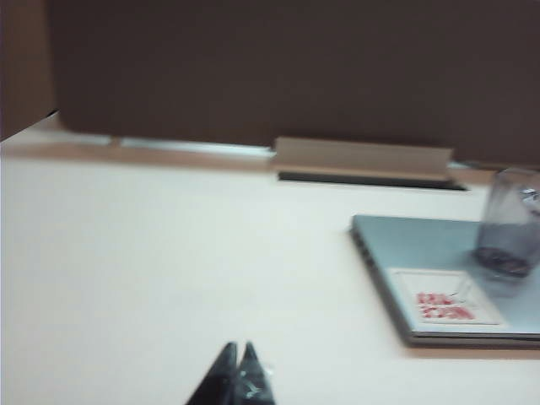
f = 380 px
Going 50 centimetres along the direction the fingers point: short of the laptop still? no
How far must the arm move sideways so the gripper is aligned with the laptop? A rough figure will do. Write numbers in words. right nineteen centimetres
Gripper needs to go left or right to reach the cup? right
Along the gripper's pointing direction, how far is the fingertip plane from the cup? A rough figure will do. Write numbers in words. thirty centimetres
